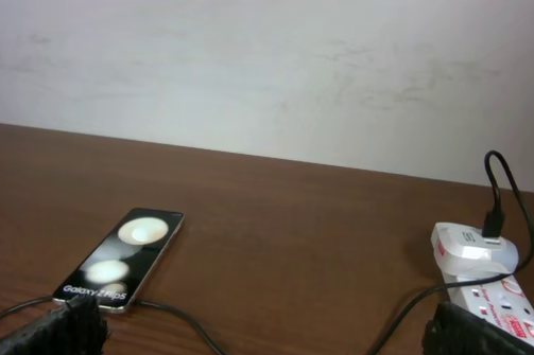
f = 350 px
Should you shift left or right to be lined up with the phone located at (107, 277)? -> left
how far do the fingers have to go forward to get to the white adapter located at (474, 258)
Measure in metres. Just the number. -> 0.199
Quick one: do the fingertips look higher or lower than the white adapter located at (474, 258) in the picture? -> lower
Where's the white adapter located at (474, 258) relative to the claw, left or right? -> right
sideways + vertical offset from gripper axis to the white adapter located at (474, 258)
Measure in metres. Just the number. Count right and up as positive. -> 0.194, -0.123
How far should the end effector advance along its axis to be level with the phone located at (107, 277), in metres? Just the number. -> 0.192
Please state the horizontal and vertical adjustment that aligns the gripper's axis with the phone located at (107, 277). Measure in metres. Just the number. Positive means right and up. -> -0.156, -0.142
